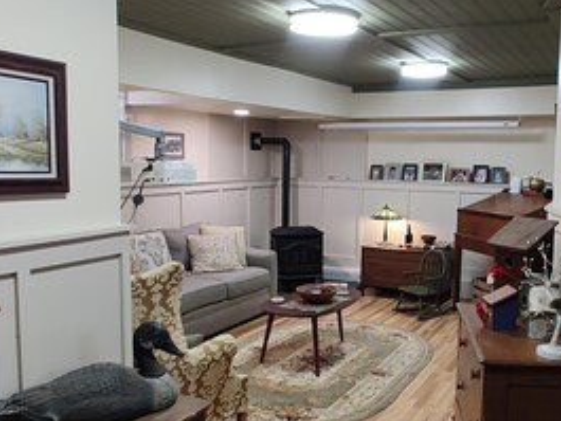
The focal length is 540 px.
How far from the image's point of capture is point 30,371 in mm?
1960

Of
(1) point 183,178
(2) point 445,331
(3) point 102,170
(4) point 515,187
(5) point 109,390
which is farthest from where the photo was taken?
(4) point 515,187

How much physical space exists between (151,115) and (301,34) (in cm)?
248

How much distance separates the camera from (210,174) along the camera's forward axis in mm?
6279

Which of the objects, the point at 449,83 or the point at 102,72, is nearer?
the point at 102,72

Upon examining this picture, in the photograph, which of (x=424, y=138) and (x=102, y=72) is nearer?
(x=102, y=72)

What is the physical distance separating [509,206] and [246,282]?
260cm

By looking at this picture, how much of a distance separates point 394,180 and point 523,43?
3.09 metres

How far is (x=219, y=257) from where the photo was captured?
542 cm

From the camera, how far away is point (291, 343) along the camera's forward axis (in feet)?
15.2

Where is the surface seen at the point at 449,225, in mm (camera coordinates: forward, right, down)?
(6422, 2121, 181)

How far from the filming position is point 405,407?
11.3 feet

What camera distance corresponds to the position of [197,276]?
5142 millimetres

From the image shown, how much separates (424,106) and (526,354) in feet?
14.1

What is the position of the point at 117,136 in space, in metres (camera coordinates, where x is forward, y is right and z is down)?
(2.28, -0.63, -0.29)

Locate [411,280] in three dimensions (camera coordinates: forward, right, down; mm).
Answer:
(5955, 1523, 790)

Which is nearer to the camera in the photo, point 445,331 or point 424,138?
point 445,331

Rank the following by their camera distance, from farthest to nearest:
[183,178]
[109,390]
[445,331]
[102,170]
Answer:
[445,331], [183,178], [102,170], [109,390]

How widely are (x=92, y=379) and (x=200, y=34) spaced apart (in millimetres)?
2639

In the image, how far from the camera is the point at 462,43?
151 inches

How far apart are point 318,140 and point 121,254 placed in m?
5.26

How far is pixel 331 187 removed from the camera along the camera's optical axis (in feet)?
23.6

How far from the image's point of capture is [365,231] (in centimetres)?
681
